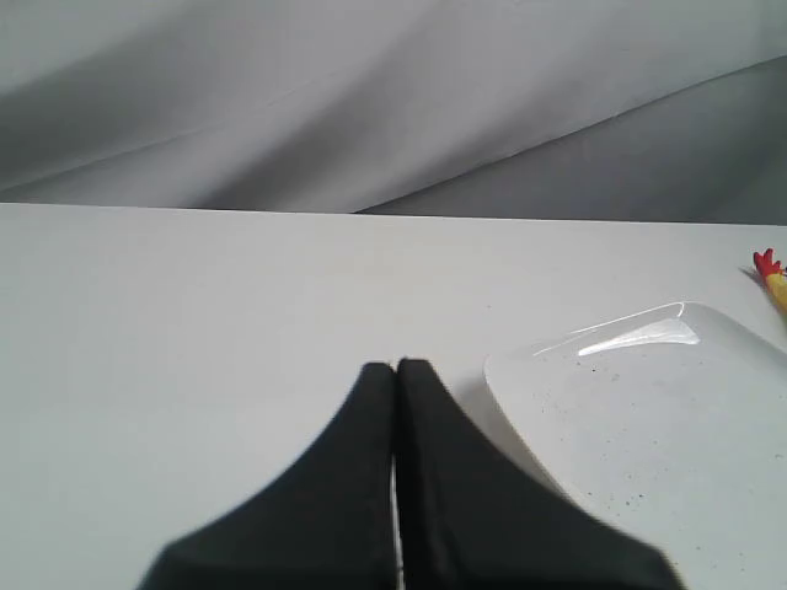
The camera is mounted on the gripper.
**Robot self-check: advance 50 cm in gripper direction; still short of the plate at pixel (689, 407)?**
no

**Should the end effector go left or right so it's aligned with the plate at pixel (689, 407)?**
right

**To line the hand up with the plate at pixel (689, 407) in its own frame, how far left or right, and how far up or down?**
right: 18.7 cm and down: 14.7 cm

